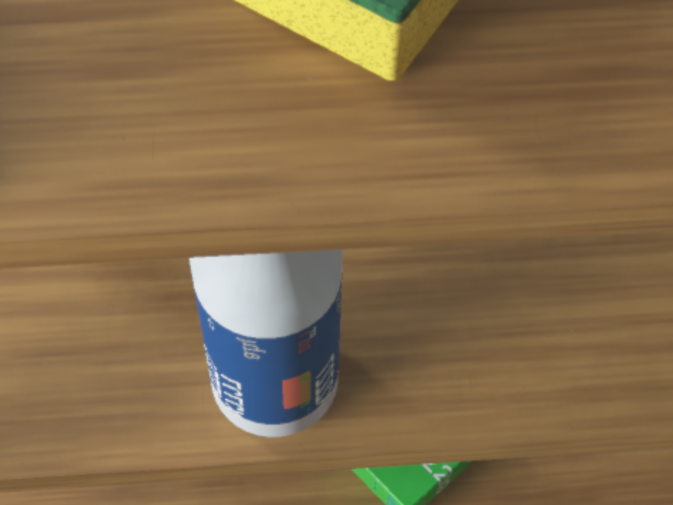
(1) is the camera less than 630mm away from the bottle at (271, 336)
True or false?
Solution: true
(2) how far the point at (396, 128) from the bottle at (271, 336)
Solution: 112mm
(3) What is the distance between the camera and the point at (337, 498)?
Solution: 779mm
(4) What's farther from the viewpoint: the point at (234, 264) or the point at (159, 291)?
Solution: the point at (159, 291)
